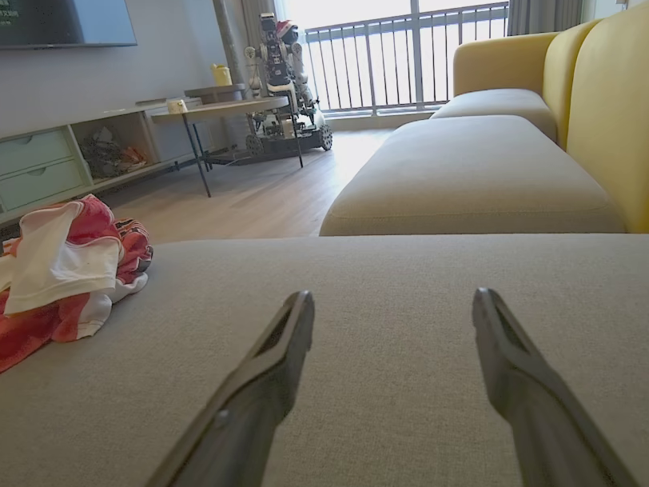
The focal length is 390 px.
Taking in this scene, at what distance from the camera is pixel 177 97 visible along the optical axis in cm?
333.6

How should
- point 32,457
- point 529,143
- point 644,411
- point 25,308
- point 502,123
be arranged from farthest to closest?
point 502,123 → point 529,143 → point 25,308 → point 32,457 → point 644,411

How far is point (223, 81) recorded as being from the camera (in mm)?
3320

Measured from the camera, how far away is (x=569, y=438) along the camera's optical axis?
0.197 ft

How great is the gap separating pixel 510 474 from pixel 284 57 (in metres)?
3.257

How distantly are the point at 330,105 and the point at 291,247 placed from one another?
13.486 ft

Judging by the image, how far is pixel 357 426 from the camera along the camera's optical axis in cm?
25.3

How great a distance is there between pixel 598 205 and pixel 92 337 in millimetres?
769

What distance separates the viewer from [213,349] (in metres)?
0.362

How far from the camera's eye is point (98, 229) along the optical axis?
0.499 metres

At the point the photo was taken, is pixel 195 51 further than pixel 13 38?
Yes

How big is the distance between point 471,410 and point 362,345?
0.107 metres

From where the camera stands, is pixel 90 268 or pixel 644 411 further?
pixel 90 268

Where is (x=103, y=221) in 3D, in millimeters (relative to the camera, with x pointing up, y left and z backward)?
(25, 257, -508)

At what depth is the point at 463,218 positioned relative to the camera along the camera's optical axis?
2.267 ft

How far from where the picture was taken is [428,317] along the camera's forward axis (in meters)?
0.339

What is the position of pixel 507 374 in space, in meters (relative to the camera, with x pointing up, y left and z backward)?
(-0.028, -0.039, -0.079)

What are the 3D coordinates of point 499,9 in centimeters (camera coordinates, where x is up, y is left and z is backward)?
(205.9, -153.4, -336.5)

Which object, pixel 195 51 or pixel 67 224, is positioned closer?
pixel 67 224

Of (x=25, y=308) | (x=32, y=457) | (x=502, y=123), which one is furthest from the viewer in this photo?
(x=502, y=123)

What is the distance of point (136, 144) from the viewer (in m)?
2.738

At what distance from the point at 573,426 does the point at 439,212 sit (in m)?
0.678

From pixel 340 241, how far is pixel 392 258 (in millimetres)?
118
